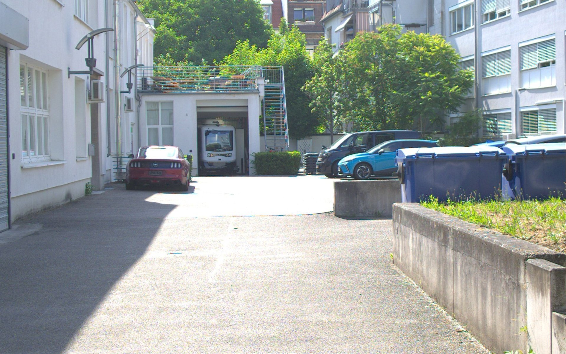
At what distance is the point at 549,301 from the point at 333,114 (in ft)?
160

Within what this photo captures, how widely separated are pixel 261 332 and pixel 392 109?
154 ft

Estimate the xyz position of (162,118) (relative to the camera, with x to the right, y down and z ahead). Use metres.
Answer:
(-5.63, -2.62, 48.10)

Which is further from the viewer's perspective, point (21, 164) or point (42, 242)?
point (21, 164)

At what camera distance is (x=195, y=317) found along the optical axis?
29.7 feet

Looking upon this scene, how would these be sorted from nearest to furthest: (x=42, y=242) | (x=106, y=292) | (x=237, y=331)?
(x=237, y=331), (x=106, y=292), (x=42, y=242)

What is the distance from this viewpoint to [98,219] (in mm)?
19270

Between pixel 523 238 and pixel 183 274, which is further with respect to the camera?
pixel 183 274

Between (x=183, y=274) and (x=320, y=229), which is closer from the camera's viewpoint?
(x=183, y=274)

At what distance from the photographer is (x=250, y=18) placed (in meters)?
78.2

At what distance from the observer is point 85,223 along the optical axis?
18725 millimetres

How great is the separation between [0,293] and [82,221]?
27.1 feet

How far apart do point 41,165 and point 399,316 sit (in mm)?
13732

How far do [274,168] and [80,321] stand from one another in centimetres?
3673

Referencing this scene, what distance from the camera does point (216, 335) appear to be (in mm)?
8193

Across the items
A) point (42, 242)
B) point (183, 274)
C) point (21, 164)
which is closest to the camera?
point (183, 274)

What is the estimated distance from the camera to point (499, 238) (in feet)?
25.9

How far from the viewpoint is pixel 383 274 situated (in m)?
11.2

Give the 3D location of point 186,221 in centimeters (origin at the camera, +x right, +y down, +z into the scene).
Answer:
(-174, 89, 1861)

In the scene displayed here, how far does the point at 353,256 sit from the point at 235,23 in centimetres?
6617

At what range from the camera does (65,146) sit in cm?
2376

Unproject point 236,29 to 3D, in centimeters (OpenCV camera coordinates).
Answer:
(-349, -1112, 7891)

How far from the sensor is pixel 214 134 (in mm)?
49120
